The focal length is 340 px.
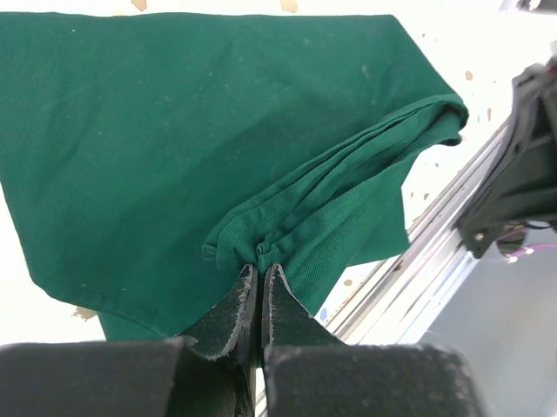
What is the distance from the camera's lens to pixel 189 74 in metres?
0.209

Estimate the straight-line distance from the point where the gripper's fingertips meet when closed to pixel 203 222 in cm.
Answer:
8.1

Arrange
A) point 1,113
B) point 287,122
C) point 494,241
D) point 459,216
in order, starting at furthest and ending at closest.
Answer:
point 494,241 → point 459,216 → point 287,122 → point 1,113

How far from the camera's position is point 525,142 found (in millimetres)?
235

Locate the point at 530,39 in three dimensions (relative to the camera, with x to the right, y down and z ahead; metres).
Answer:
(0.362, -0.253, 0.493)

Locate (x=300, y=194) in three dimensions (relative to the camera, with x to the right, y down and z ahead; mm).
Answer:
(10, -10, 199)

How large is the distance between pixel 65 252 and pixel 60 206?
0.026 meters

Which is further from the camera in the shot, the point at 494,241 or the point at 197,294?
the point at 494,241

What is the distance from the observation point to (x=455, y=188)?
1.439 ft

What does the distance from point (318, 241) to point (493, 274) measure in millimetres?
431

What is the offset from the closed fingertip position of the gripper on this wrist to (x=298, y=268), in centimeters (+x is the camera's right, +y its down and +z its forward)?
(1.5, 0.5, 2.7)

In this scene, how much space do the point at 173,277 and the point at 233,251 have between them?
5.6 centimetres

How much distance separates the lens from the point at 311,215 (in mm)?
193

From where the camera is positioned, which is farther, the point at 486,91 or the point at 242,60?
the point at 486,91

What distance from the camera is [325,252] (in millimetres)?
184

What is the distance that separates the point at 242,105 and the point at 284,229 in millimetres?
92

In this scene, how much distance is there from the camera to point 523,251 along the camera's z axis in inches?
20.62

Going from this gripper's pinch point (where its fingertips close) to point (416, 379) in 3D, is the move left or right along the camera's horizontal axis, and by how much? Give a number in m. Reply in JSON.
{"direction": "right", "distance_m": 0.020}

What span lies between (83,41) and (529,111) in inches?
10.86

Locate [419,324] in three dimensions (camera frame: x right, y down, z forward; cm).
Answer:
(17.0, 14.2, 42.1)

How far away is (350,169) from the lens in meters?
0.211

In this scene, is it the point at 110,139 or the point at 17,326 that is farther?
the point at 17,326

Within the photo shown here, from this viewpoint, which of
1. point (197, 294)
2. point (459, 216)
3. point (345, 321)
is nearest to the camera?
point (197, 294)

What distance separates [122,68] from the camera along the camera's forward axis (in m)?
0.191

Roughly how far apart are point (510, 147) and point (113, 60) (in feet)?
0.899

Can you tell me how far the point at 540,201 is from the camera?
0.850ft

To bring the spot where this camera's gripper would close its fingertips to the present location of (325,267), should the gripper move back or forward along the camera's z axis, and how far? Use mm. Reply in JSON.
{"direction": "forward", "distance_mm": 33}
